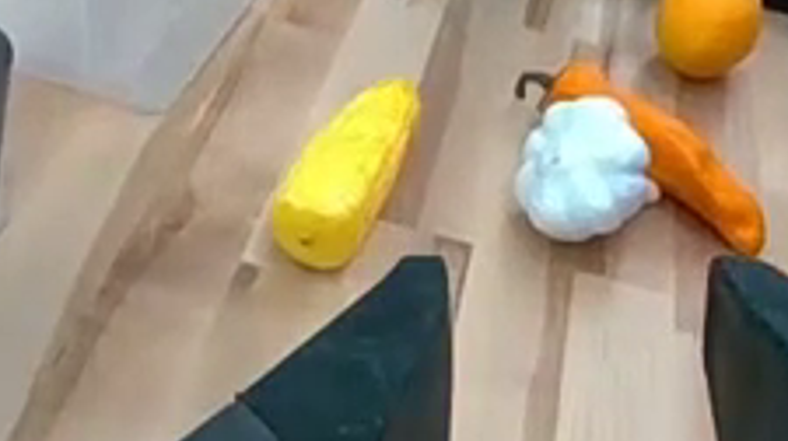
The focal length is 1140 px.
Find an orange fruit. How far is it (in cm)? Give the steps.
Pixel: (716, 5)
Endpoints: (656, 21), (761, 21)
Size in pixels = 761 − 656 = 105 px
Actual size ≈ 5.5 cm
Distance from the camera = focal length × actual size ÷ size in pixels = 1140 × 5.5 ÷ 105 = 59.7 cm
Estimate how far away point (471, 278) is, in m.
0.461
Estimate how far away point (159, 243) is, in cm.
44.2
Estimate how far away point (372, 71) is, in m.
0.564
